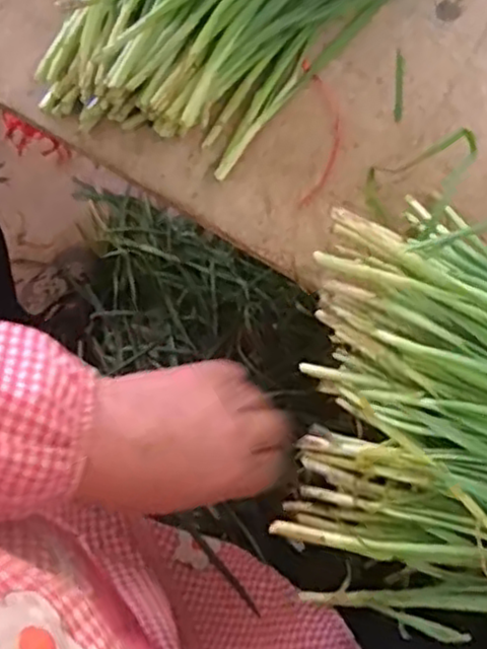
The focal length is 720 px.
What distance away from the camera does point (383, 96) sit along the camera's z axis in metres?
0.45

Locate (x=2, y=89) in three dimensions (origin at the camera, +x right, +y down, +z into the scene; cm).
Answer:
(-15.5, -15.2, 45.5)

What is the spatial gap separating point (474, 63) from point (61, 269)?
0.49 meters

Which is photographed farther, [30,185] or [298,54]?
[30,185]

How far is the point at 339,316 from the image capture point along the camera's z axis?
14.20 inches

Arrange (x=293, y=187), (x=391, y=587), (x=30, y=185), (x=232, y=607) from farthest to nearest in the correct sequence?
(x=30, y=185) → (x=232, y=607) → (x=293, y=187) → (x=391, y=587)

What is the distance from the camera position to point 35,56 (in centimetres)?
45.4

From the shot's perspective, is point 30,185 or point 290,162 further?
point 30,185

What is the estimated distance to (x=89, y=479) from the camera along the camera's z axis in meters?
0.36

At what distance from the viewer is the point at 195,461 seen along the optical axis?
36.6 centimetres

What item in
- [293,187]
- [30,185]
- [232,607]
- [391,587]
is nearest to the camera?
[391,587]

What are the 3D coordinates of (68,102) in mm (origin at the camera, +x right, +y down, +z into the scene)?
(-109, -139, 440)

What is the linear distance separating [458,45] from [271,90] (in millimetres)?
136

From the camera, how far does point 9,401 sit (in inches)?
13.00

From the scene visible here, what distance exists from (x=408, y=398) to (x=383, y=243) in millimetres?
75

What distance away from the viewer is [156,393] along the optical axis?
38.1 cm

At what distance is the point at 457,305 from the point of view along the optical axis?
0.33m

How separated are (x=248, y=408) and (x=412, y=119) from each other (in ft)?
0.71

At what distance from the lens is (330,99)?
44.9 cm

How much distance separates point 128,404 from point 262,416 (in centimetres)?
7.3

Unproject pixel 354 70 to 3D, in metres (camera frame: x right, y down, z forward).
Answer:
(0.074, -0.169, 0.454)

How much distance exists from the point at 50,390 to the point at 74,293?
1.447 ft

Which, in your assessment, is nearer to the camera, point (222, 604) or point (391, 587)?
point (391, 587)
